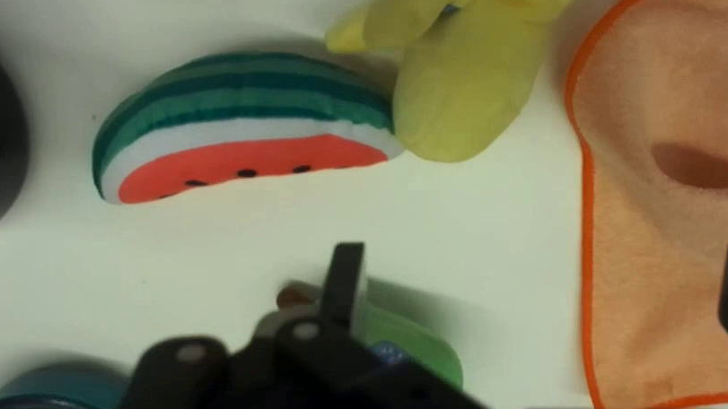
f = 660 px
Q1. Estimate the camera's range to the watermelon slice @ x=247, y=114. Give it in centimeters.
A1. 25.1 centimeters

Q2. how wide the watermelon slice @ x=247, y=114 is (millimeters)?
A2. 50 millimeters

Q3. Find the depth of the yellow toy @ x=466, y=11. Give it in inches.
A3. 9.3 inches

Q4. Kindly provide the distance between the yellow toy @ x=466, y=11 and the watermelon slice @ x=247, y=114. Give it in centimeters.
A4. 9.1 centimeters

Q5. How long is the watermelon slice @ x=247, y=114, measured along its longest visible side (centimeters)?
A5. 12.0 centimeters

